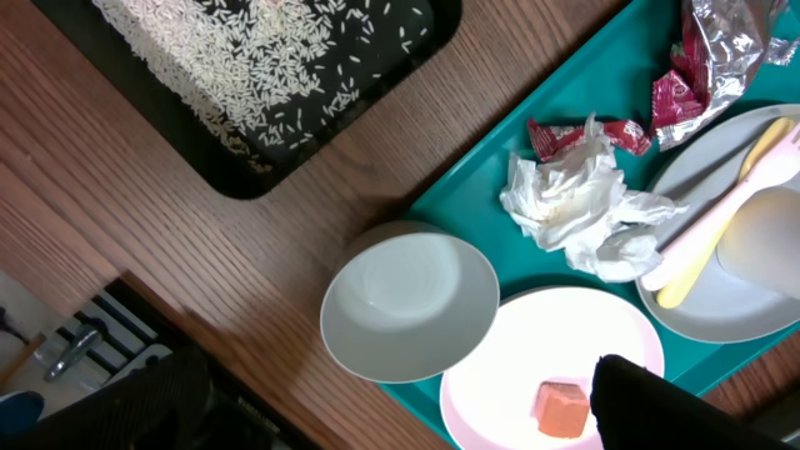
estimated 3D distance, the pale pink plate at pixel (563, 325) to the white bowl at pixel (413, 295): 0.13 m.
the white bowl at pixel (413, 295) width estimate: 0.11 m.
